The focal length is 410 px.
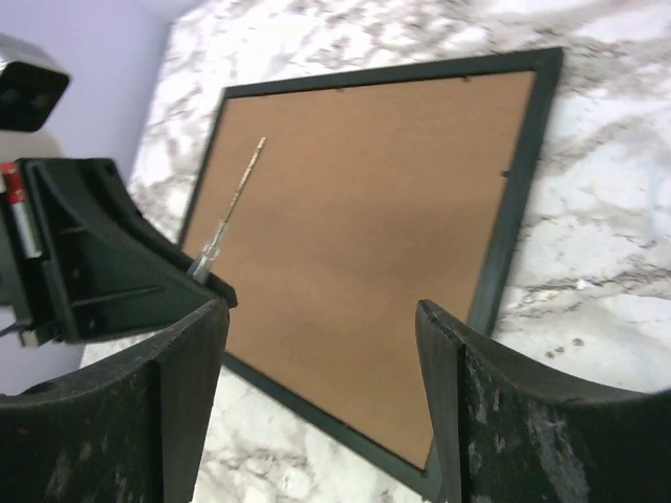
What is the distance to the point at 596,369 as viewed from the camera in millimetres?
251

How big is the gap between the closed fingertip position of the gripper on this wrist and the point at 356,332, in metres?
0.212

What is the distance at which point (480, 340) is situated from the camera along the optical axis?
0.101 meters

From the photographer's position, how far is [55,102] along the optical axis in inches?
9.03

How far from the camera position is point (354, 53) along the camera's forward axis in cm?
44.3

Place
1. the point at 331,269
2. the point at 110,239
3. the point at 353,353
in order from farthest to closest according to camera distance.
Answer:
the point at 331,269
the point at 353,353
the point at 110,239

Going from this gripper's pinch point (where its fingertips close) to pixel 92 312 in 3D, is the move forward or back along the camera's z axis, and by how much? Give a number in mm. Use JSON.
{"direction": "forward", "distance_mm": 79}

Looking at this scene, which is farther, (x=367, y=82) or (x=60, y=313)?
(x=367, y=82)

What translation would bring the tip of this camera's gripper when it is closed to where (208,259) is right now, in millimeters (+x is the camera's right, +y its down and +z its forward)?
(-69, -17, 87)

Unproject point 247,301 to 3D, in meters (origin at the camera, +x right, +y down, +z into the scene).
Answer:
(-0.100, 0.051, 0.452)

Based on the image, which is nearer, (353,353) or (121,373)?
(121,373)

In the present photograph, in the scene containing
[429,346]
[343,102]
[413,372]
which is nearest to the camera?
[429,346]

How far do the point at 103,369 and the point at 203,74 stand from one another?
0.663 m

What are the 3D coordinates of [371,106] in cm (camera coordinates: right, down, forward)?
(3.2, -14.4, 40.0)

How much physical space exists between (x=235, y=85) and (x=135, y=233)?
15.20 inches

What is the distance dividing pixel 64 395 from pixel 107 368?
0.067 ft

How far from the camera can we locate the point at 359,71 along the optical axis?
41.9cm

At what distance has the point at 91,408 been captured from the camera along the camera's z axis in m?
0.066

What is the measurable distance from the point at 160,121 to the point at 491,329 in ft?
2.162

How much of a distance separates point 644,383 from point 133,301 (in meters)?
0.295

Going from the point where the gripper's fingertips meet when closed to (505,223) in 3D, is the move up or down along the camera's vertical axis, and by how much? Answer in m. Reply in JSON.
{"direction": "up", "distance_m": 0.041}

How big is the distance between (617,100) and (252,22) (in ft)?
1.654

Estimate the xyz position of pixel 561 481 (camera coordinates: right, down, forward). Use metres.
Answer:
(0.031, 0.032, 0.057)

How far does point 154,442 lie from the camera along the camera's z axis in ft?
0.289

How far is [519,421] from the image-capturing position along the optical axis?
64 millimetres

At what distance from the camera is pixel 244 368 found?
431mm

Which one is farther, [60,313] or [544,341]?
[544,341]
